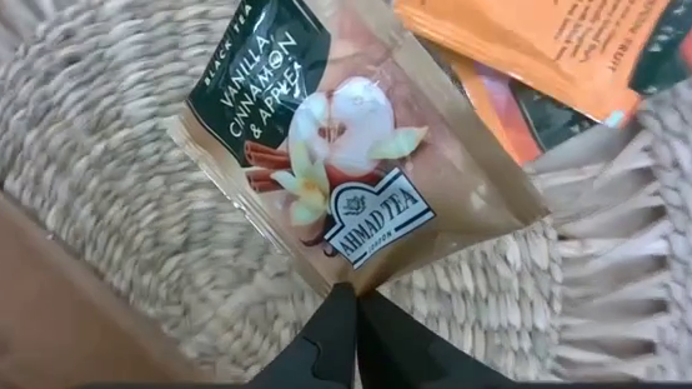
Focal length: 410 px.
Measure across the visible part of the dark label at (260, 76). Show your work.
Actual span ≈ 2.6 cm
Endpoints: (215, 51), (301, 99)
Apparent span = √((301 - 215)² + (99 - 51)²) = 98 px
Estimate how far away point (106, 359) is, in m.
0.138
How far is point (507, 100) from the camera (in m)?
0.119
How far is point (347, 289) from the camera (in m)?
0.102
